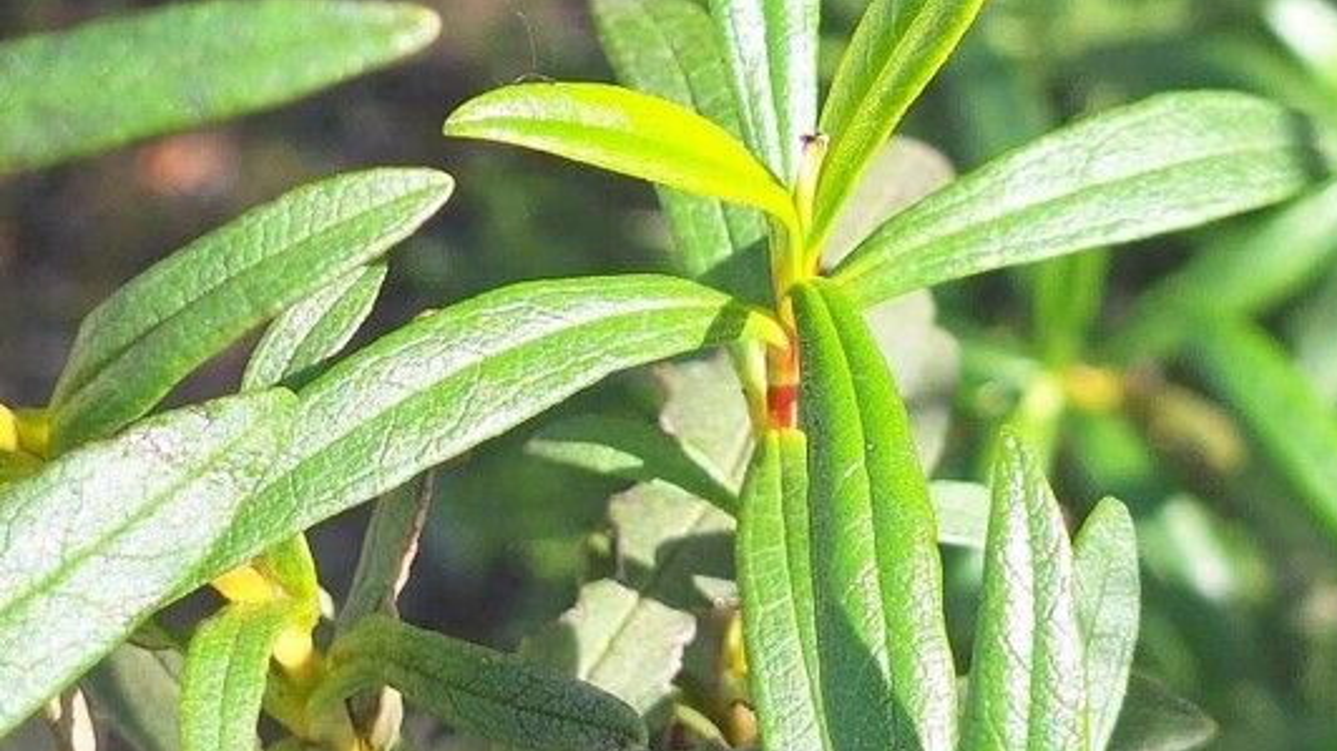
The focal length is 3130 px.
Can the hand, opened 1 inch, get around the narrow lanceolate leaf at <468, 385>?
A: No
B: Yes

B: Yes

